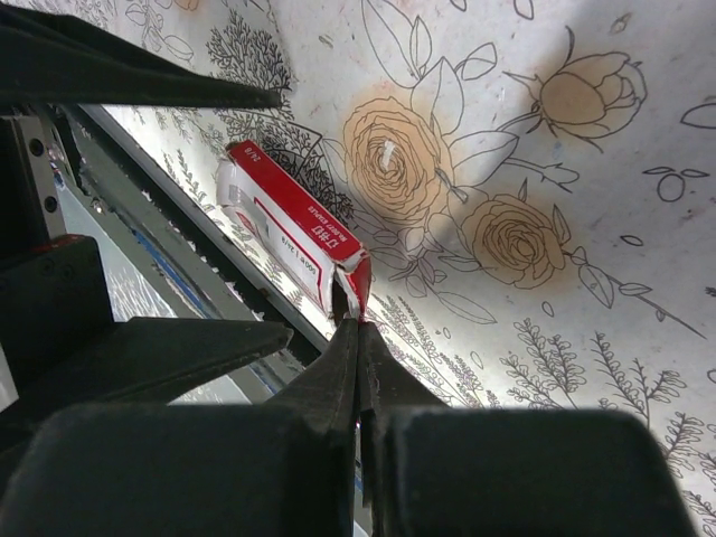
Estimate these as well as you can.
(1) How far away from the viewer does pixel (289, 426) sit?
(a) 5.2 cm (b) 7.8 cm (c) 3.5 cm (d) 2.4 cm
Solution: (c)
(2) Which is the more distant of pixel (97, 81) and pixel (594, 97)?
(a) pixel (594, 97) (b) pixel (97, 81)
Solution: (b)
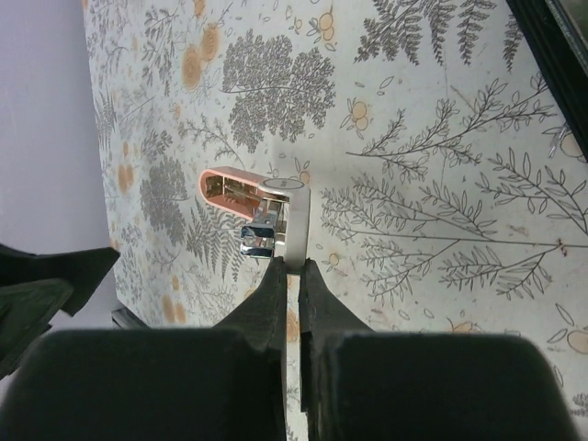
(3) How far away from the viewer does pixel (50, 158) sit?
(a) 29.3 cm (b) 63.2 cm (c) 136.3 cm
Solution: (b)
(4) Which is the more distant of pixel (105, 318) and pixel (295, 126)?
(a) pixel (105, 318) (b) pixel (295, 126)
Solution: (a)
